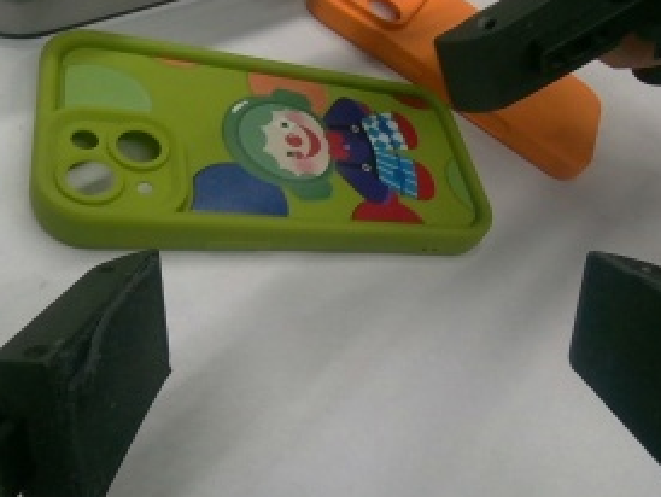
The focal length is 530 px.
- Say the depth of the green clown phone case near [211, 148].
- Around 16.5 cm.
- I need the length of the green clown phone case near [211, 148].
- About 15.0 cm.
